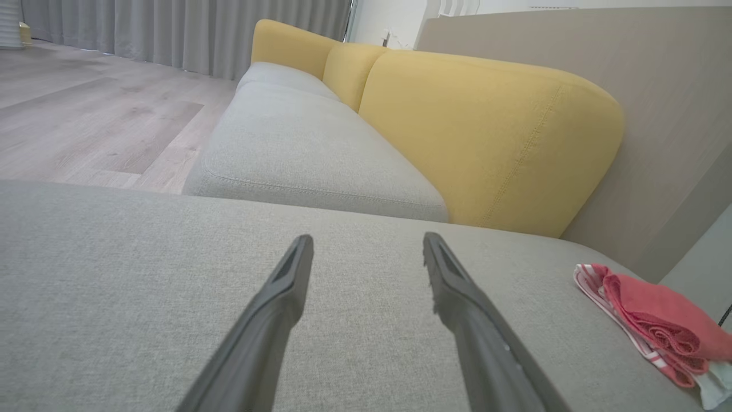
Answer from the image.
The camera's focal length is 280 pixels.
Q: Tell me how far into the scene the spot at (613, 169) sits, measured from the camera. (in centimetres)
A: 68.1 centimetres
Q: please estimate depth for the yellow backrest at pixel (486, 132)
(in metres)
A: 0.654 metres
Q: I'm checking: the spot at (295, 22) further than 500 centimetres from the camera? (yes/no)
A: no
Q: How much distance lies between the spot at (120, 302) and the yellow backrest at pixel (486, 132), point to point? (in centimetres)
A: 70.1 centimetres
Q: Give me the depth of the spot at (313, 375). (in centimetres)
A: 18.0 centimetres
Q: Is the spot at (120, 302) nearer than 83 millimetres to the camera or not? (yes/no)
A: no
